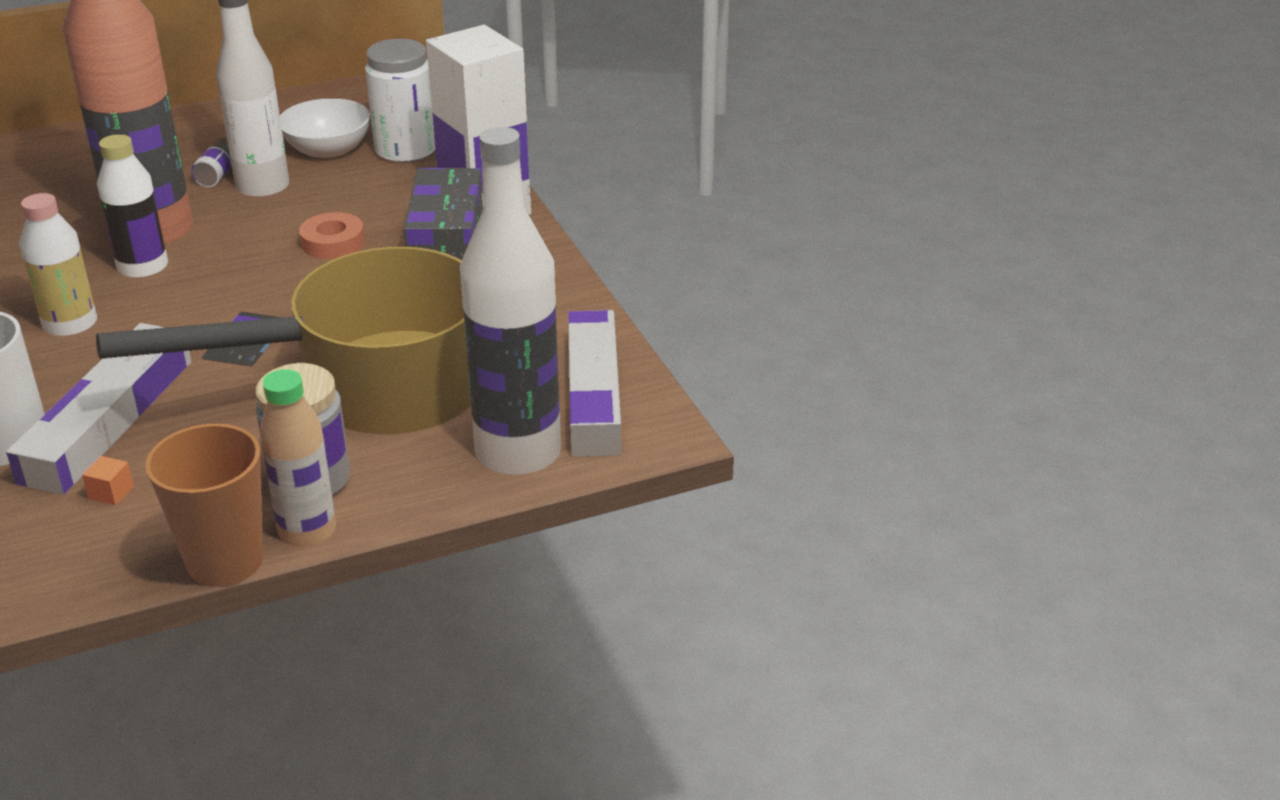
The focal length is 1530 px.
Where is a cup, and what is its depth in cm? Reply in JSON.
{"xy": [214, 514], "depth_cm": 115.1}
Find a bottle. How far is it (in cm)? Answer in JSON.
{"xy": [55, 268], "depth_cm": 145.1}
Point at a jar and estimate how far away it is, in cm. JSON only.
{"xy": [400, 100], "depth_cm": 173.6}
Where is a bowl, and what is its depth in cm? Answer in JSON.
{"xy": [325, 126], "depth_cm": 184.0}
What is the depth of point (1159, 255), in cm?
292.6
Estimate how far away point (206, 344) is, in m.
1.305
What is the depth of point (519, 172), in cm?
118.6
